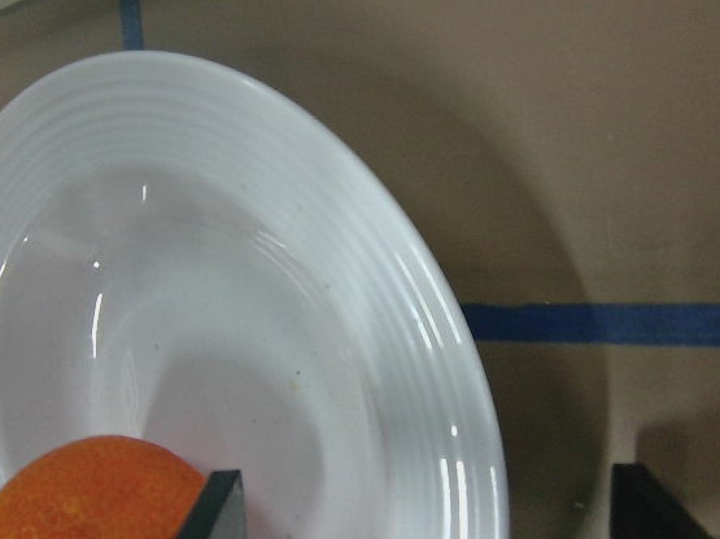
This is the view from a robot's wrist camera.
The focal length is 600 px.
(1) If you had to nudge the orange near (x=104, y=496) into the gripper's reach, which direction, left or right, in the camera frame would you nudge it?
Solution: right
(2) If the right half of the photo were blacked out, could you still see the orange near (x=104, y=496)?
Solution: yes
